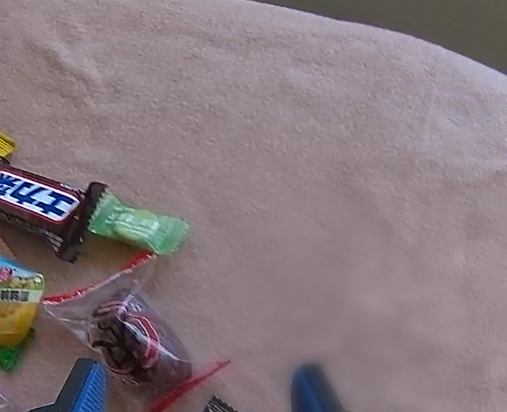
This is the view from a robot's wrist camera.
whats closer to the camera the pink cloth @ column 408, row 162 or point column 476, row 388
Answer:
point column 476, row 388
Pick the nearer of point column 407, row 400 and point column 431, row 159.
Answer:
point column 407, row 400
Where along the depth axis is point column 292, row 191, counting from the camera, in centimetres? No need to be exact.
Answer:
23 cm
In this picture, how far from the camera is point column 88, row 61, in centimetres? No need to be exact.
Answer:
26 cm
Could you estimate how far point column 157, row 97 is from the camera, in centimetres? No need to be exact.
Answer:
25 cm
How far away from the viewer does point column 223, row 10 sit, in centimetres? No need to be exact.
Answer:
28 cm
